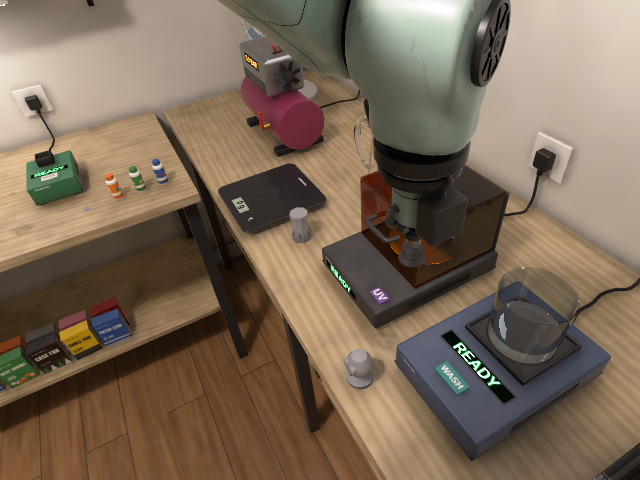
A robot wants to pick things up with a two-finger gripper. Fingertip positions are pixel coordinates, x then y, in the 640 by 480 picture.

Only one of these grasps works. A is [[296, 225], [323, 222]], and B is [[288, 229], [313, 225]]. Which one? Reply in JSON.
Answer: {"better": "B", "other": "finger_hits_object"}

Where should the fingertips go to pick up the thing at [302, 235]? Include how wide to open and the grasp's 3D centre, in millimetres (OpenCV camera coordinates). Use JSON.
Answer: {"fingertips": [[287, 225], [313, 222]], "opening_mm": 59, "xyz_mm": [-42, -35, 944]}

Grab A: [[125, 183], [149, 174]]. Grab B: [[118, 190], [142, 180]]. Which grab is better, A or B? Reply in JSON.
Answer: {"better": "A", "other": "misses"}

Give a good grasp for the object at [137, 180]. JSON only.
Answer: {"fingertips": [[126, 178], [147, 177]]}

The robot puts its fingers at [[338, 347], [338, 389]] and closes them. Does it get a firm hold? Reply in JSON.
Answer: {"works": false, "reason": "slips"}

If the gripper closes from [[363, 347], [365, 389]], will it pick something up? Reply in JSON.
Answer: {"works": true}

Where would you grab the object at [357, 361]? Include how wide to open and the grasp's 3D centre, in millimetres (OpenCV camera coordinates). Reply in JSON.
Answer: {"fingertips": [[332, 369], [383, 364]], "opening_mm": 80, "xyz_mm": [60, 199, 677]}

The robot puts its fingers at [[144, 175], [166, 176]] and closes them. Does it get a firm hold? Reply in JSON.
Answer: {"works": false, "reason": "misses"}

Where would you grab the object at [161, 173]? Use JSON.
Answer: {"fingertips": [[148, 172], [170, 170]]}

